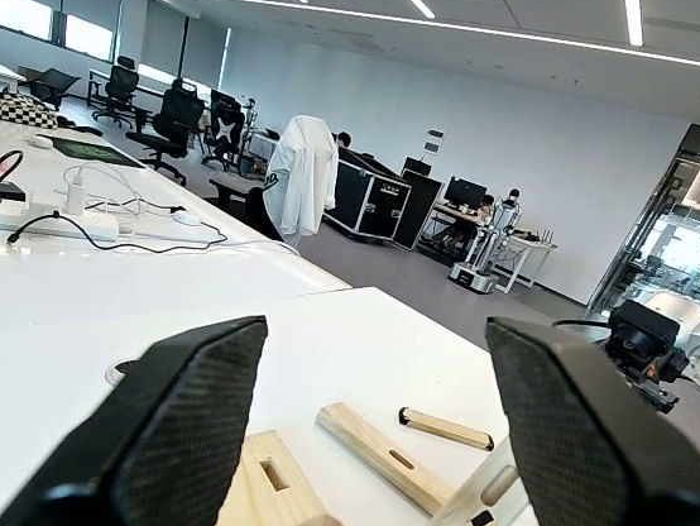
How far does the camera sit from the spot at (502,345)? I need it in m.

0.085m

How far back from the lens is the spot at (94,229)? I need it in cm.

76.1cm

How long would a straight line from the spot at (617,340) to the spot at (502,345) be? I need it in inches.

9.8in

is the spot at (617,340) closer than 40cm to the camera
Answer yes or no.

yes

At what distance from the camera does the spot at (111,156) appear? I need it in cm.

149.5cm

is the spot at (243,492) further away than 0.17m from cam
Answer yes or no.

yes

